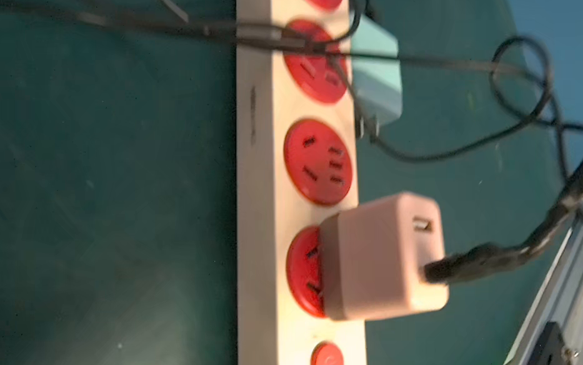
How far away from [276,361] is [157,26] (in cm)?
12.9

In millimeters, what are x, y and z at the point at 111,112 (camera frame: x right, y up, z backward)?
(-60, 22, -175)

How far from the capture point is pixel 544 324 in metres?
0.353

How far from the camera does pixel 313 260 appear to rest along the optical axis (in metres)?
0.172

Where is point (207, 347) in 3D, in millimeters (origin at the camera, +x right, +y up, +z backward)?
(-31, -62, -178)

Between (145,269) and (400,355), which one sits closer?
(145,269)

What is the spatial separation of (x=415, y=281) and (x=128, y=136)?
0.379ft

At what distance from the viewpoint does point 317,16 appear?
0.203 m

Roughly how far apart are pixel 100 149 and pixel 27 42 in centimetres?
3.6

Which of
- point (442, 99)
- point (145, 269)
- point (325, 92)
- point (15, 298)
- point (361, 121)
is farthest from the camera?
point (442, 99)

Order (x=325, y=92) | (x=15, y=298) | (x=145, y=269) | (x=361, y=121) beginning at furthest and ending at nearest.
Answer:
(x=361, y=121) → (x=325, y=92) → (x=145, y=269) → (x=15, y=298)

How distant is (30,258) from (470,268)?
0.139 metres

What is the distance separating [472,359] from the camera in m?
0.278

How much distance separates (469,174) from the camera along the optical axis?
31.0 centimetres

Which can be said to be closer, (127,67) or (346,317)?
(346,317)

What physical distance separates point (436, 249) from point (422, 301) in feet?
0.063

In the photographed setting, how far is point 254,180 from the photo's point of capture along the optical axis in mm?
184

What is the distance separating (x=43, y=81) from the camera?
0.545 feet

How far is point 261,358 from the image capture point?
0.165 metres

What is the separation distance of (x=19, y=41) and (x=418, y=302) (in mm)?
151

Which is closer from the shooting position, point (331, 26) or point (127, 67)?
point (127, 67)

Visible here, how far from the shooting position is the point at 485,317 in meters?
0.296

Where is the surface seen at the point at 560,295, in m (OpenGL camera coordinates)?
(0.281, -0.111, -0.380)
